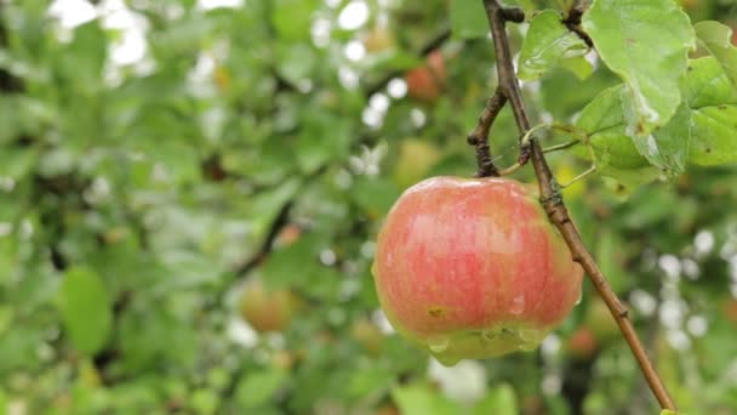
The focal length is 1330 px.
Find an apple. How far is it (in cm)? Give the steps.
Pixel: (474, 268)
Endpoints: (377, 242), (578, 297)
Size in the image = √((578 − 377)² + (297 − 242)²) = 208 px
True size ≈ 7.4 cm
Distance = focal length × true size ÷ size in the image = 1330 × 7.4 ÷ 208 = 47.3 cm
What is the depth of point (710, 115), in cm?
47.3
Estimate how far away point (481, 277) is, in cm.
46.6
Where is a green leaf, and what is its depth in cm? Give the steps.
Pixel: (629, 146)
Endpoints: (580, 118), (686, 155)
Size in the image = √((686 − 580)² + (155 − 118)²) = 112 px
True size ≈ 3.9 cm
Distance = focal length × true size ÷ size in the image = 1330 × 3.9 ÷ 112 = 46.3 cm
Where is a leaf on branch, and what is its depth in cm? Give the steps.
Pixel: (613, 141)
Endpoints: (596, 96), (632, 187)
Size in the image = √((632 − 596)² + (187 − 96)²) = 98 px
True size ≈ 3.4 cm
Distance = focal length × true size ÷ size in the image = 1330 × 3.4 ÷ 98 = 46.1 cm
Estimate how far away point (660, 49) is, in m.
0.425
